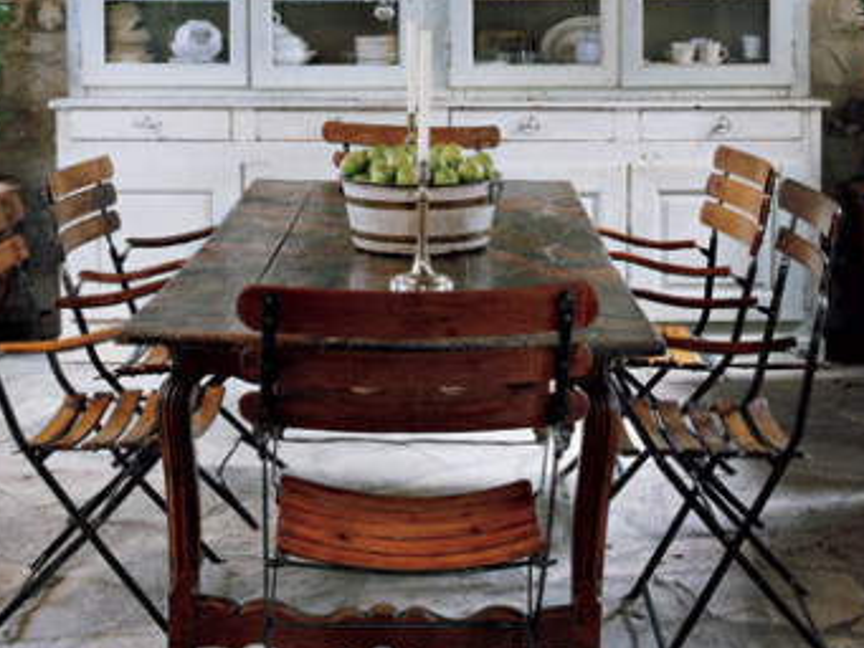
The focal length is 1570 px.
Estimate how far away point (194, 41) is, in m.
6.379
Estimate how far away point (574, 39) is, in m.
6.371
